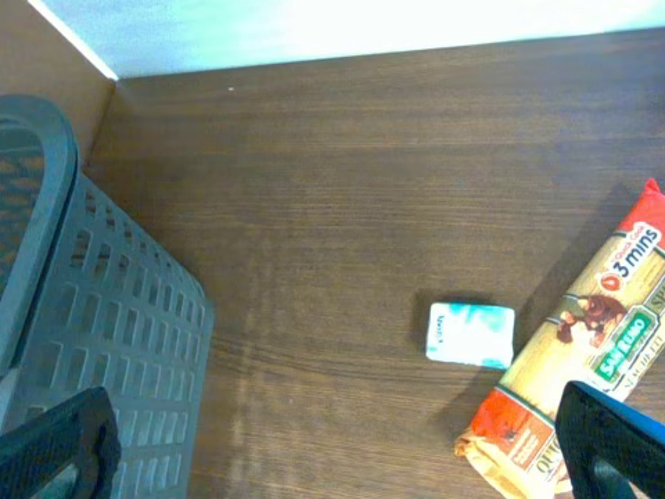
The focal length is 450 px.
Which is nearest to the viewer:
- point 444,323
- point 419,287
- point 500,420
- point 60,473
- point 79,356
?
point 60,473

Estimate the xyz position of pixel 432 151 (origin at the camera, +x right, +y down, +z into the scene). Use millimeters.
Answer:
(118, -115, 527)

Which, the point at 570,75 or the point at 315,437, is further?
the point at 570,75

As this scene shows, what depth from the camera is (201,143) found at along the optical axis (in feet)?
2.060

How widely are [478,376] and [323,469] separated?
0.566ft

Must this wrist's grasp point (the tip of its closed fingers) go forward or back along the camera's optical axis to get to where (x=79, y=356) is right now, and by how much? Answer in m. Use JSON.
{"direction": "forward", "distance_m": 0.193}

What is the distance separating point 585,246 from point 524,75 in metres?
0.226

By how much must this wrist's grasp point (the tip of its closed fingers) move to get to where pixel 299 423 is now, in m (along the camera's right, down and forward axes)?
(-0.033, 0.140, 0.355)

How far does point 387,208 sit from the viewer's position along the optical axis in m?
0.515

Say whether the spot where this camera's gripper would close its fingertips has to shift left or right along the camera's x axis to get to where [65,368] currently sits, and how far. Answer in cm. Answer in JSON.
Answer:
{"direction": "left", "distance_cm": 15.9}

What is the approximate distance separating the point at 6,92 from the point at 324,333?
0.502 meters

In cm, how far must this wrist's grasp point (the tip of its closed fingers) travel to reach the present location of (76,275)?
24.3

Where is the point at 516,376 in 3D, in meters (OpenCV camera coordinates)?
(0.161, 0.111, 0.391)

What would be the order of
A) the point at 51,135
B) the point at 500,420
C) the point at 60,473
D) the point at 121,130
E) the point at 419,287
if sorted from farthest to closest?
the point at 121,130 > the point at 419,287 > the point at 500,420 > the point at 51,135 > the point at 60,473

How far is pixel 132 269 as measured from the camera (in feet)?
1.132

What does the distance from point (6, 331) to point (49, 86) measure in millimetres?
538

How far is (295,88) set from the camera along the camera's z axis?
621 mm

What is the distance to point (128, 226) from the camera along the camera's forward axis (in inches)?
13.67

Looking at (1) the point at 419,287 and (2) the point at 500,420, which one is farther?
(1) the point at 419,287

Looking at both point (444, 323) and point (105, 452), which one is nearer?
point (105, 452)

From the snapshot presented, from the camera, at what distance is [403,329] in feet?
1.505

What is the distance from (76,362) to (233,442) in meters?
0.224

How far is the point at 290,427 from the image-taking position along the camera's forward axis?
1.478 feet

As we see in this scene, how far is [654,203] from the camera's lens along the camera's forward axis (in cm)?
41.2

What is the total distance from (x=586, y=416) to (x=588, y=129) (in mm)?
497

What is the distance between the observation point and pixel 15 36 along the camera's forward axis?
58.2cm

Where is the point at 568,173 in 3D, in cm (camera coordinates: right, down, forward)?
(25.3, -8.1, 47.4)
